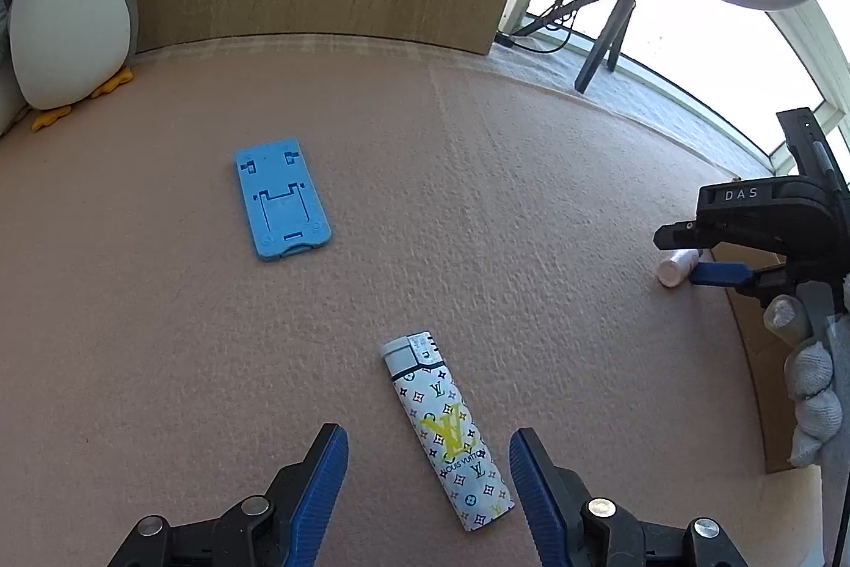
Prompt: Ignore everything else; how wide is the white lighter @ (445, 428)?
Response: It measures about 2.3 cm.

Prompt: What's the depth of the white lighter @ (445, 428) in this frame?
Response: Estimated at 14.2 cm.

